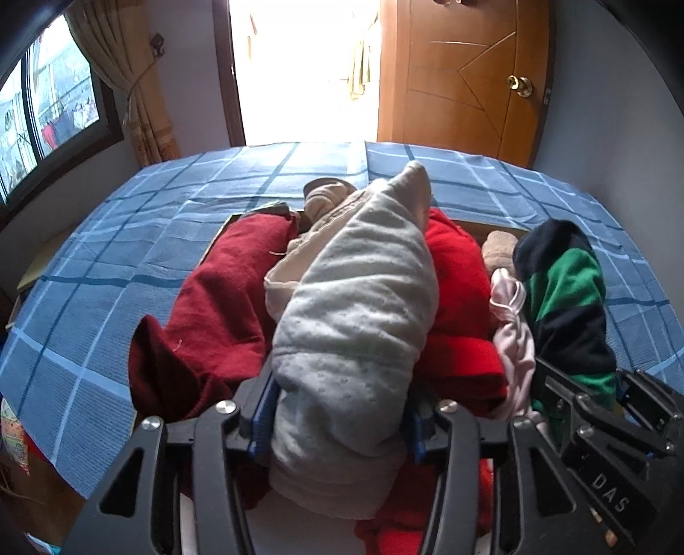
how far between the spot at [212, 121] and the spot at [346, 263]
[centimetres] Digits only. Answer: 120.2
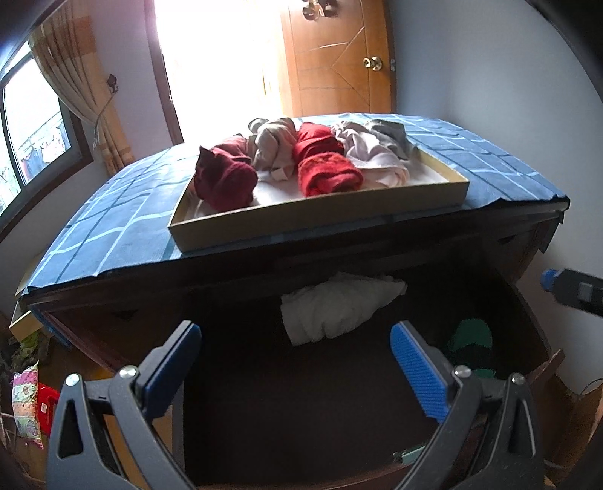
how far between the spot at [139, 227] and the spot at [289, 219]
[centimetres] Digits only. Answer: 19.9
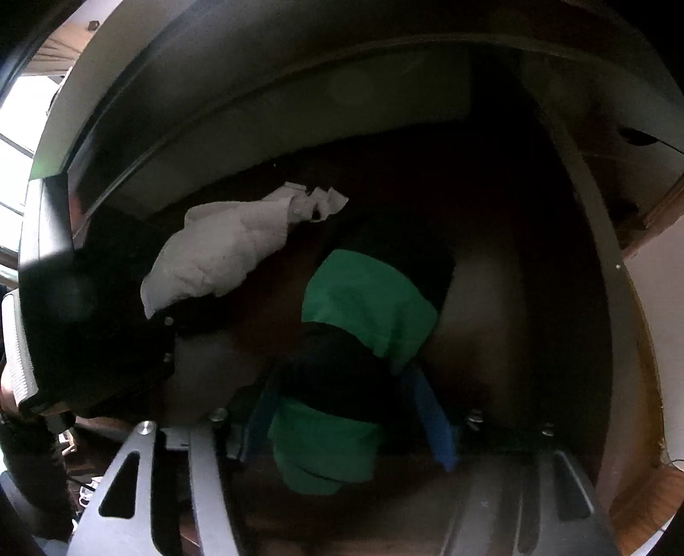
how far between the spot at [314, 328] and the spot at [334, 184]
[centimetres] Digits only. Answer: 10.6
